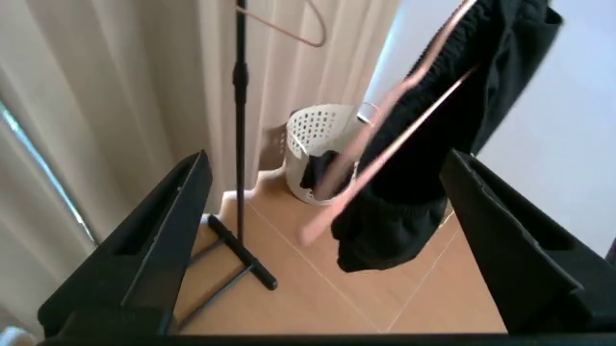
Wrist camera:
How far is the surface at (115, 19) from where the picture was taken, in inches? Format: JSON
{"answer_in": 25.6}
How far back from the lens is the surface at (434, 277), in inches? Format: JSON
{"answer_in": 52.4}
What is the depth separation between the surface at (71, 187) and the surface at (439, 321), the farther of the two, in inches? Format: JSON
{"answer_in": 16.5}
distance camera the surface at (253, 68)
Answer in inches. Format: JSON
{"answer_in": 38.9}
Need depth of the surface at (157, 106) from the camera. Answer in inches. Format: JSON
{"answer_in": 35.7}
